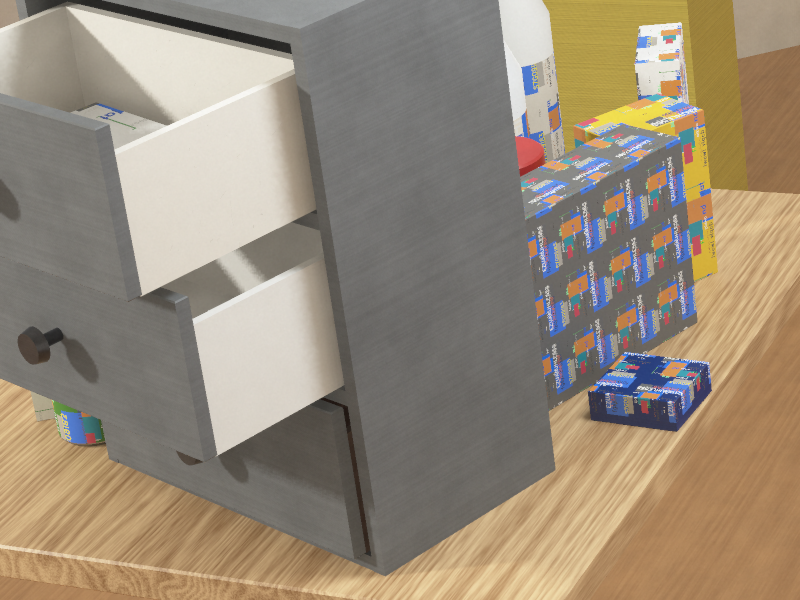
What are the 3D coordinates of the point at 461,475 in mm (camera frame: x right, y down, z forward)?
(46, 131, 1953)

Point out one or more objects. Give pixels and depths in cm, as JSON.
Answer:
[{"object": "box", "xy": [608, 254], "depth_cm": 212.5}]

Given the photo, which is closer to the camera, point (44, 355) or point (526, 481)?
point (44, 355)

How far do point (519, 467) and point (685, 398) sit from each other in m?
0.158

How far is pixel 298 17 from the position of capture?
1763 mm

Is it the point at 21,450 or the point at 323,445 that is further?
the point at 21,450

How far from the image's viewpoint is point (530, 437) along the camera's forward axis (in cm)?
200.0

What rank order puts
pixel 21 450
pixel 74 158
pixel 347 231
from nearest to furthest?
pixel 74 158 < pixel 347 231 < pixel 21 450

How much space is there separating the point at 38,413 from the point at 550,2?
202.7cm

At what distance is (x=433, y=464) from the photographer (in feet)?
6.328

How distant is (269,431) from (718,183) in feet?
7.677

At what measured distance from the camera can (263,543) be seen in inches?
78.21

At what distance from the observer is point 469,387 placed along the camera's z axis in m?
1.938

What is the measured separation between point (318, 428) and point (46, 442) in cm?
38.3

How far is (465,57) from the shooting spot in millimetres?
1857

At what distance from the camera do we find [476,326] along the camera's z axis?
1928mm

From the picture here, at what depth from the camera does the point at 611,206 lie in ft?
6.937

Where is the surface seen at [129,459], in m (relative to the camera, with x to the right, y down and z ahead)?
(-0.217, 0.128, 2.098)
